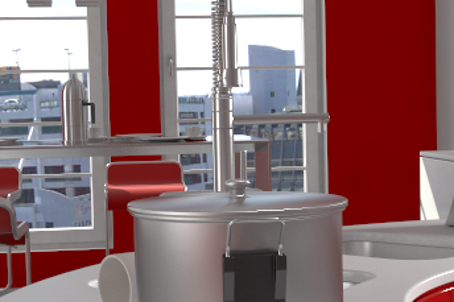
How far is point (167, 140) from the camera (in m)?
4.715
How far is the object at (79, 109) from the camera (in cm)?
489.6
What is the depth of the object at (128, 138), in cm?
492.5
